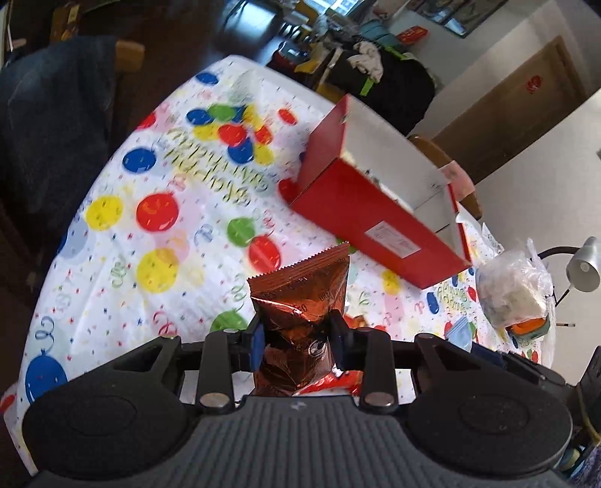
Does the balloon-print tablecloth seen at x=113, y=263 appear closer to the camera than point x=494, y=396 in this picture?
Nope
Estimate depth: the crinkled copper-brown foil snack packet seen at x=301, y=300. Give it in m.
0.135 m
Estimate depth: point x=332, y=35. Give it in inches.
76.8 in
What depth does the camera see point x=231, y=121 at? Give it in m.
0.384 m
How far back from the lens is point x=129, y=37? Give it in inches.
54.8 in
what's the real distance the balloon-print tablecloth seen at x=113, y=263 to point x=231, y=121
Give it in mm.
274 mm
